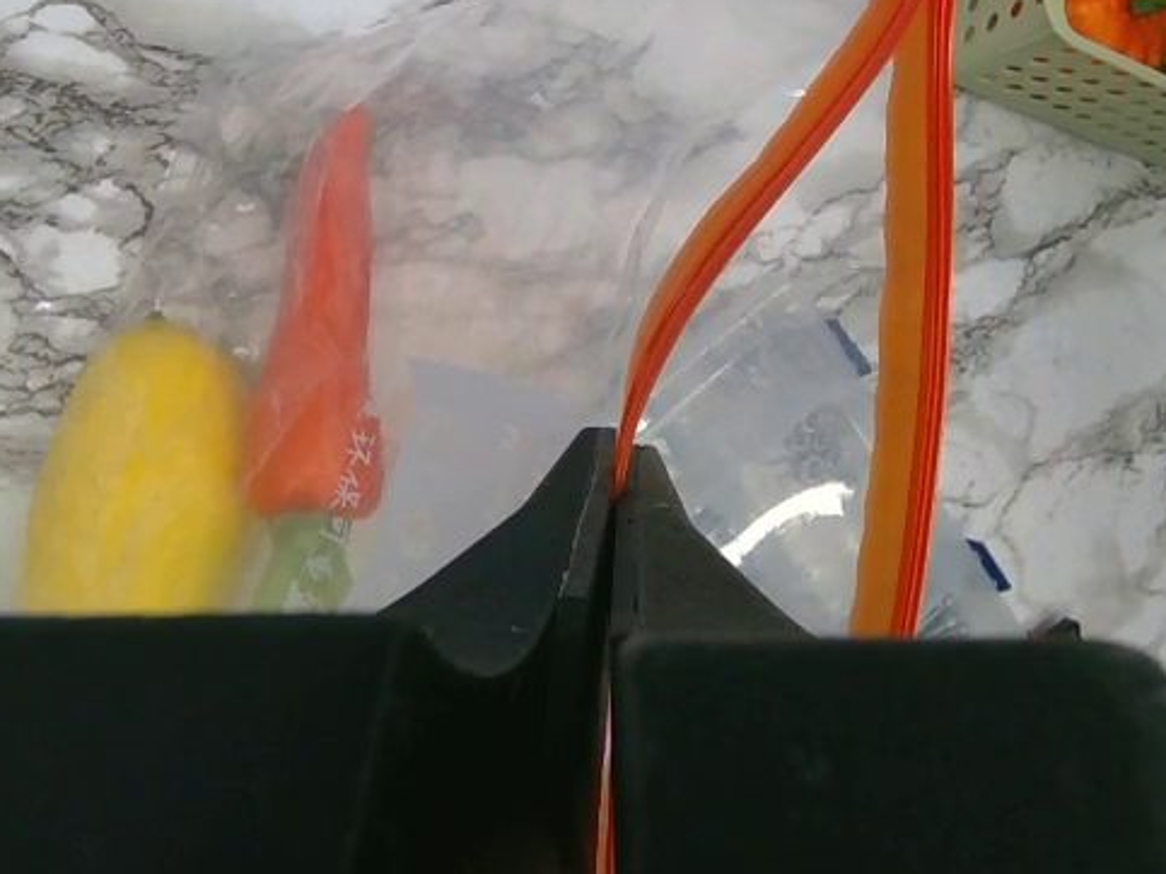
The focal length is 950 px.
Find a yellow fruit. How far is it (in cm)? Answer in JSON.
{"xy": [141, 510], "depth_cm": 26.6}
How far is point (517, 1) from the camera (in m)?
0.37
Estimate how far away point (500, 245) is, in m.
0.37
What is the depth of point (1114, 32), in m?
0.42
